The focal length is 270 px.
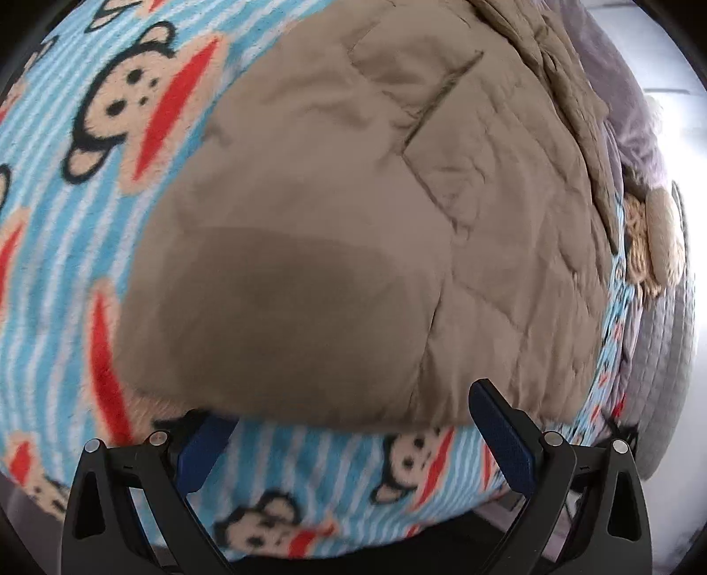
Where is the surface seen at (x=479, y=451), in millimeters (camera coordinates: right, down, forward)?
(98, 119, 178)

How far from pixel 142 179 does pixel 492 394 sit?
0.161 m

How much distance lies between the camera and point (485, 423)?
0.287 ft

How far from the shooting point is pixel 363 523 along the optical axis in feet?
0.433

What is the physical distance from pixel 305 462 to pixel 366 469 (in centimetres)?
3.5

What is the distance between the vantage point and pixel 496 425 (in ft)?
0.261

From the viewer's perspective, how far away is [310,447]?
11.1 centimetres

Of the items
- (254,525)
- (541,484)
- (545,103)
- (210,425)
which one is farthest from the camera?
(545,103)

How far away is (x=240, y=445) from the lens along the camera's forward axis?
0.097 m

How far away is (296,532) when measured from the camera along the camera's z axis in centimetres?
10.8

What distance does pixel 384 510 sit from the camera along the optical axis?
13.7cm

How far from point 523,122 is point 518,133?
0.057 feet

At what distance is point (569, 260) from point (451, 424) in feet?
0.577

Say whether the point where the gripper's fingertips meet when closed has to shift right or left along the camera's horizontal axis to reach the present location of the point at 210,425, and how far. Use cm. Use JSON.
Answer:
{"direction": "left", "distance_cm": 4.8}

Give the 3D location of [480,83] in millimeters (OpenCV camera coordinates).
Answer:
(74, -130, 111)

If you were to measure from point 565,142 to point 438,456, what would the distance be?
301 mm

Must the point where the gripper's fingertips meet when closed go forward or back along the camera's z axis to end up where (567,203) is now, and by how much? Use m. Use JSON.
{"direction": "forward", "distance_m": 0.044}

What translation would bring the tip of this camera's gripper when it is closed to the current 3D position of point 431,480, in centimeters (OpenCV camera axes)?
(5.1, 8.5, 2.0)

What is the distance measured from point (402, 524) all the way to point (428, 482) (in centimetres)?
5.1

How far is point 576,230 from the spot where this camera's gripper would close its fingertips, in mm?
235

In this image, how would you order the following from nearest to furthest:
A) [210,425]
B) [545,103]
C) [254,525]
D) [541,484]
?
1. [541,484]
2. [210,425]
3. [254,525]
4. [545,103]

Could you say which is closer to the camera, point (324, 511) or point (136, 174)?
point (136, 174)

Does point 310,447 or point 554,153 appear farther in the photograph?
point 554,153

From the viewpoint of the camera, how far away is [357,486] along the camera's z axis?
12.3 cm

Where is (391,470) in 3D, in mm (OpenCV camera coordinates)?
(20, 95, 133)

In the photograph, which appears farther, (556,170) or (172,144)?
(556,170)

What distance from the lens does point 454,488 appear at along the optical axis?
0.166 meters
